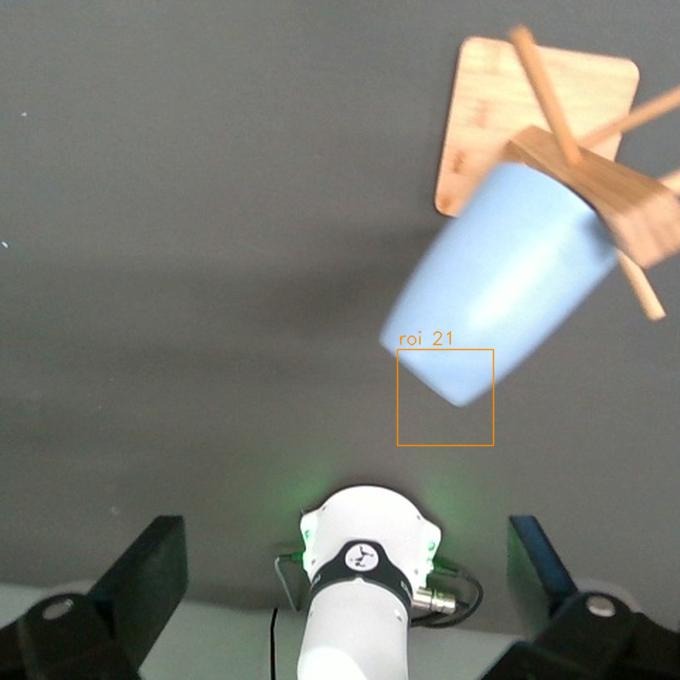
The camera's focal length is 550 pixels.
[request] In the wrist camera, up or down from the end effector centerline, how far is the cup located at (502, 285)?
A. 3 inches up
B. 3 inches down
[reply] A
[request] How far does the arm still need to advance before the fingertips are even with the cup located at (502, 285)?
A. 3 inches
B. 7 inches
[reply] A
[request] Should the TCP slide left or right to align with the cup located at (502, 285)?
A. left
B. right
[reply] B
